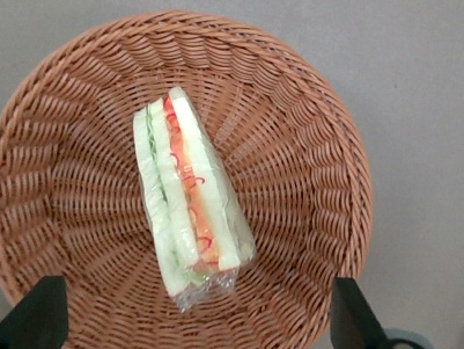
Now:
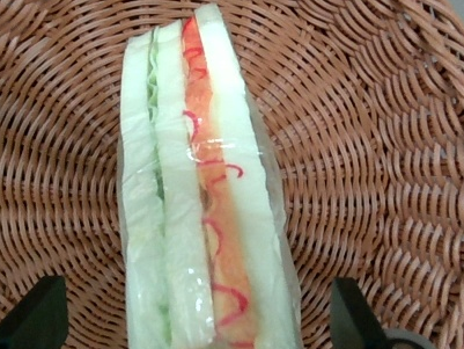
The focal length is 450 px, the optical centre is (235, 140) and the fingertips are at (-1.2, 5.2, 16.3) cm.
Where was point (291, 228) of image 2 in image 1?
[253, 208]
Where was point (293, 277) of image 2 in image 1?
[243, 229]
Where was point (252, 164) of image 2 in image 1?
[209, 175]
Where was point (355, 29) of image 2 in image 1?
[266, 82]
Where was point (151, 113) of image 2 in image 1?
[153, 156]
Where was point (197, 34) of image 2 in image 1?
[171, 105]
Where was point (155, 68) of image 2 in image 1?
[152, 130]
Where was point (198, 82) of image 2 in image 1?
[175, 135]
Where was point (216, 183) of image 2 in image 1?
[192, 188]
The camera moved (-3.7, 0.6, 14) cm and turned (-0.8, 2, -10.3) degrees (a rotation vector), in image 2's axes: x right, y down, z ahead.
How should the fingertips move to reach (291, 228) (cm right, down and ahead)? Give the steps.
Same point in image 1: (253, 208)
Lens distortion: small
Without the rotation = (253, 208) rotated by (0.8, -2, 10.3) degrees = (225, 202)
Shift in x = 225 - 291 = -66 px
Pixels from centre = 225 - 235 = -10 px
Depth = (focal length × move right - pixels from centre × move ahead) / shift = (450 × (-3.7) - (-10) × 14) / (-66) = (-1665 - (-140)) / (-66) = -1525 / (-66) = 23.1 cm
Right of the camera = (x - centre x) × depth / focal length = (291 - 235) × 23.1 / 450 = 2.9 cm
Down from the camera = (y - centre y) × depth / focal length = (228 - 140) × 23.1 / 450 = 4.5 cm
Offset = (right, down, depth) - fingertips = (2.9, 4.5, 23.1) - (-1.2, 5.2, 16.3) = (4.1, -0.7, 6.8) cm
Between the fingers? no
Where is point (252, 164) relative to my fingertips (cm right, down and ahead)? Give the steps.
Same point in image 1: (209, 175)
Lens distortion: small
Without the rotation = (209, 175) rotated by (0.8, -2, 10.3) degrees = (188, 162)
Shift in x = 188 - 252 = -64 px
Pixels from centre = 188 - 235 = -47 px
Depth = (focal length × move right - pixels from centre × move ahead) / shift = (450 × (-3.7) - (-47) × 14) / (-64) = (-1665 - (-658)) / (-64) = -1007 / (-64) = 15.7 cm
Right of the camera = (x - centre x) × depth / focal length = (252 - 235) × 15.7 / 450 = 0.6 cm
Down from the camera = (y - centre y) × depth / focal length = (164 - 140) × 15.7 / 450 = 0.8 cm
Offset = (right, down, depth) - fingertips = (0.6, 0.8, 15.7) - (-1.2, 5.2, 16.3) = (1.8, -4.4, -0.6) cm
Between the fingers? no
